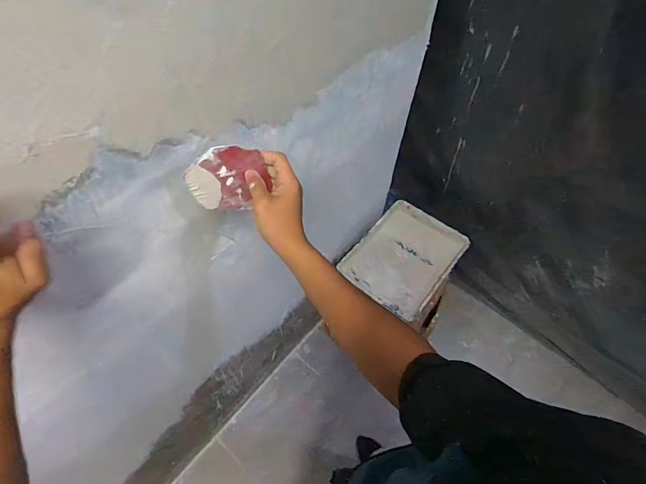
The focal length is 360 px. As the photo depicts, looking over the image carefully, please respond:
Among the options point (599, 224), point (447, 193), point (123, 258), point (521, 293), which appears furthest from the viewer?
point (521, 293)

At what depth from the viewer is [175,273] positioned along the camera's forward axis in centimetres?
59.4

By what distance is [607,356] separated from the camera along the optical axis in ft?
3.96

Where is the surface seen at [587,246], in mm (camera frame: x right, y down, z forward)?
(686, 11, 947)

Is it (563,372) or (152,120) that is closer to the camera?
(152,120)

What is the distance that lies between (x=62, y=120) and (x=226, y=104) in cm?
18.7

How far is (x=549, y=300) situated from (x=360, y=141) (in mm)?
894

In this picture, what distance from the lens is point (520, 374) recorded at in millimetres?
1501

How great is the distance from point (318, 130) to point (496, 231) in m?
0.81

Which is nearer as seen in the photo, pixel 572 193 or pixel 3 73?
pixel 3 73

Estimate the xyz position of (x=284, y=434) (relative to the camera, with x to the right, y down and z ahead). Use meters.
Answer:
(-0.136, 0.671, 1.269)

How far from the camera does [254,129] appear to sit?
0.54 meters

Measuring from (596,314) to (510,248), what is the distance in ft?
1.02

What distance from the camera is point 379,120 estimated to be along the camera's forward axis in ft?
2.81

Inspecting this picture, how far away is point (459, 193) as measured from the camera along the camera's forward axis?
1169 millimetres

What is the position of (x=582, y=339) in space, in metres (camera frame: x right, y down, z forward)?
(0.882, 0.334, 1.243)

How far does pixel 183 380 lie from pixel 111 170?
664 millimetres

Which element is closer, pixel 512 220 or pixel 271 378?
pixel 512 220

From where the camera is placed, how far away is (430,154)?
1.15m

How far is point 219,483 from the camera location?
121.0cm

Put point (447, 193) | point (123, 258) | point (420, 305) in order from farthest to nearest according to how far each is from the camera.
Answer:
point (447, 193), point (420, 305), point (123, 258)

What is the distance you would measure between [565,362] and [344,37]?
55.10 inches

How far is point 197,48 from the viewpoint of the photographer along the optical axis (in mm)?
401
